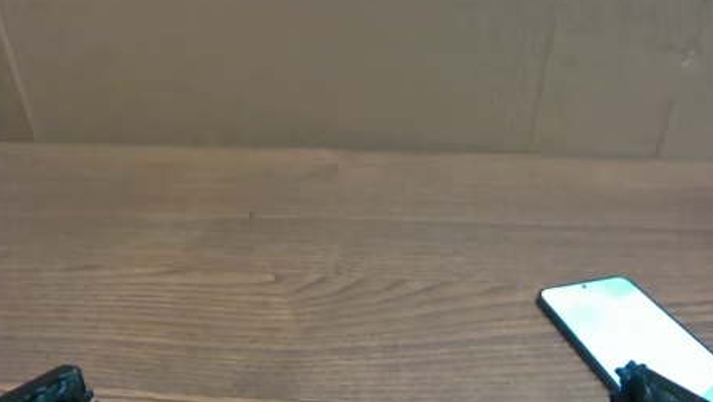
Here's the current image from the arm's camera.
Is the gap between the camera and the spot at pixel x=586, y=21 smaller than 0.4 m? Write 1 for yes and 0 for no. 0
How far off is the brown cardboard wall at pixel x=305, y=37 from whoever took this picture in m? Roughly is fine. 0.58
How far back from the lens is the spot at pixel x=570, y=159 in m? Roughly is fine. 0.60
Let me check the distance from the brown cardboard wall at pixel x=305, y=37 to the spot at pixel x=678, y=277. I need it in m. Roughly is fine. 0.43
